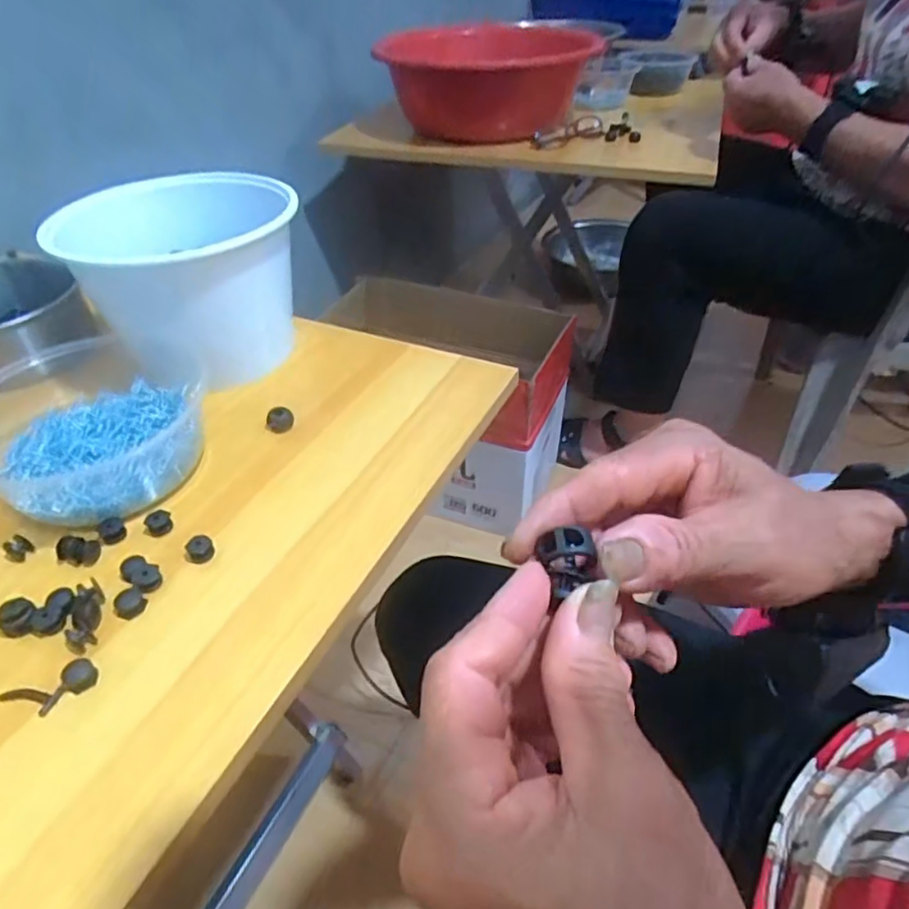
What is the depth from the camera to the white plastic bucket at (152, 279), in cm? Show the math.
Edges: (36, 242), (291, 242)
Real size parallel to the image plane ~ 19.5 cm
Size in pixels = 291 - 36 = 255 px
Focal length ~ 620 px
Distance = focal length * real size / size in pixels = 620 * 19.5 / 255 = 47.4 cm
